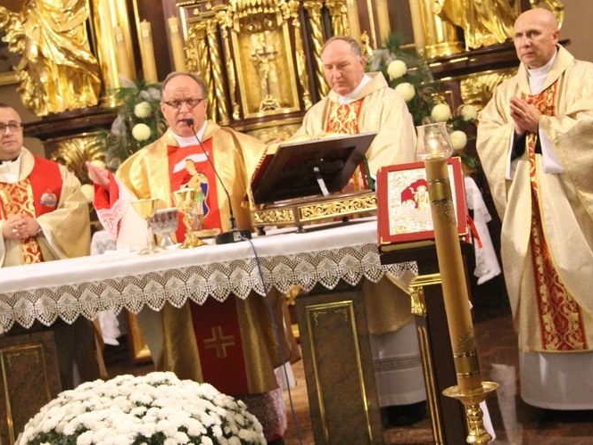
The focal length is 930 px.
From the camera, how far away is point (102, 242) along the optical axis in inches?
243

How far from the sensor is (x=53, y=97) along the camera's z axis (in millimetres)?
6935

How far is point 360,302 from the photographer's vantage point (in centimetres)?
365

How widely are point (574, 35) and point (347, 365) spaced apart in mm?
4999

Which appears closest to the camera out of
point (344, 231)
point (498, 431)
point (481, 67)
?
point (344, 231)

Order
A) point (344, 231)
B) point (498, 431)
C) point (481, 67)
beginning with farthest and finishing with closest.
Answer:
point (481, 67), point (498, 431), point (344, 231)

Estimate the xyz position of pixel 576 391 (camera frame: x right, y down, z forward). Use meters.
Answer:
(1.27, 0.77, 4.19)

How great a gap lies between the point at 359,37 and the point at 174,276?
3.39 meters

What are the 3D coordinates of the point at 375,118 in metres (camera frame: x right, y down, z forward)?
(0.39, -0.52, 4.61)

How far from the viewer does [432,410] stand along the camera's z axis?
3.03 metres

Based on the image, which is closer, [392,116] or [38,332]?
[38,332]

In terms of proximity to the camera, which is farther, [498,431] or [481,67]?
[481,67]

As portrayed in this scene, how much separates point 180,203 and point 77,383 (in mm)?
965

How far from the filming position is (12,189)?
484cm

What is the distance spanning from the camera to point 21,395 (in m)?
3.76

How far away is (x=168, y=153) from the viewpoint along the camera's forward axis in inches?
184

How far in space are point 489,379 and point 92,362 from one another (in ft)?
6.93

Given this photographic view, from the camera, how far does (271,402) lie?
427 cm

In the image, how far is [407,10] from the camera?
7076 millimetres

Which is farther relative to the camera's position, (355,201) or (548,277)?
(548,277)

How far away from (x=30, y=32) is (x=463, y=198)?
16.0ft

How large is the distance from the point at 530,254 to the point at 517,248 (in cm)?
6

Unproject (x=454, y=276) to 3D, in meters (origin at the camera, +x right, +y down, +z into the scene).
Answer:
(0.33, 0.11, 1.93)
